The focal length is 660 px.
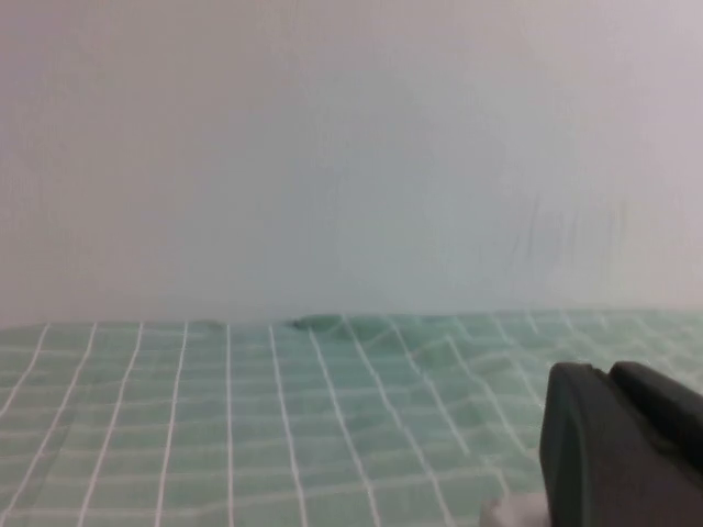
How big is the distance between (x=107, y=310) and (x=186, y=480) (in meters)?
0.336

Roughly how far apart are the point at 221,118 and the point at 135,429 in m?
0.335

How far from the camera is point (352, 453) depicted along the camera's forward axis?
20.71 inches

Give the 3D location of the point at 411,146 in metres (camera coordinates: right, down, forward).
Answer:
(0.076, -0.142, 0.756)

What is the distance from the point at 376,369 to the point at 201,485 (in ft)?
0.808

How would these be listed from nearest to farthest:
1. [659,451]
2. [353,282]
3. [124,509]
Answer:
[659,451]
[124,509]
[353,282]

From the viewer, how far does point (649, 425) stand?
0.093 meters

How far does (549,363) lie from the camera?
704 mm

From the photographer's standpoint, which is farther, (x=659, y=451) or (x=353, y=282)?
(x=353, y=282)

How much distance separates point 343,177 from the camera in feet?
2.477

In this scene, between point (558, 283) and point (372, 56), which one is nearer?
point (372, 56)

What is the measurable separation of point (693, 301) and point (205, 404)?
665 millimetres

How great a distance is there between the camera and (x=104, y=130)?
2.281ft

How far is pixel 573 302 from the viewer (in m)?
0.864

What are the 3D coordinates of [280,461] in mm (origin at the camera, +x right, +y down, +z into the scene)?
(-49, 147, 515)

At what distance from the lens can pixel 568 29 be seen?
29.29 inches

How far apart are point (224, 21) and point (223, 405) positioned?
381mm

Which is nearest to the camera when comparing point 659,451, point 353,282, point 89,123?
point 659,451

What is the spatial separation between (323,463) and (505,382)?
0.228 metres

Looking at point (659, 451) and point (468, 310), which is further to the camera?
point (468, 310)

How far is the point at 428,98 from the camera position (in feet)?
2.428

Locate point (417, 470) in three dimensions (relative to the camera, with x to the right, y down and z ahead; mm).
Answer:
(55, 150, 503)

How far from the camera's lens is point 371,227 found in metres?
0.782
